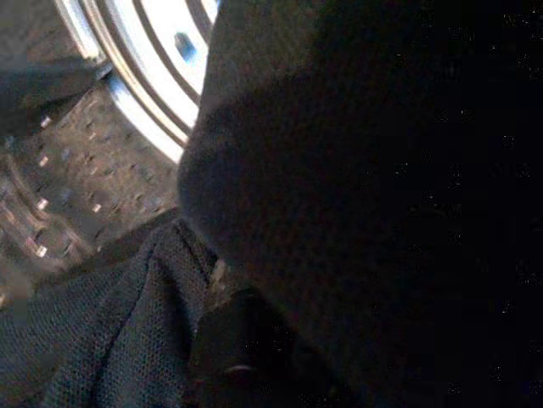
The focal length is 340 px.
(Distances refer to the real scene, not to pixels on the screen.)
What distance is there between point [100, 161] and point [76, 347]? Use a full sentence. A straight line from point [100, 161] to point [76, 347] would be 271 millimetres long.
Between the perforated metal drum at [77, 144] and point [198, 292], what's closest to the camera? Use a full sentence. Of point [198, 292] and the perforated metal drum at [77, 144], the one nearer the lens is point [198, 292].
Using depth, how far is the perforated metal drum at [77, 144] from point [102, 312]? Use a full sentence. Point [102, 312] lies at a distance from the perforated metal drum at [77, 144] of about 274 millimetres.
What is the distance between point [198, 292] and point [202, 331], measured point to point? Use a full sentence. The distance of point [198, 292] from point [202, 331] is about 19 millimetres.
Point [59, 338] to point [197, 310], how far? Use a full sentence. A string stretched from point [59, 338] to point [197, 310] would measure 39 millimetres.
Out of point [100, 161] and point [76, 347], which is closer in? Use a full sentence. Between point [100, 161] and point [76, 347], the one more in the foreground is point [76, 347].
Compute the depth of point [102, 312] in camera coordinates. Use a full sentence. The distance between the lens and point [102, 312] is 82 millimetres.
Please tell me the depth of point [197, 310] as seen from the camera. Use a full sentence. Point [197, 310] has a depth from the camera of 81 millimetres.
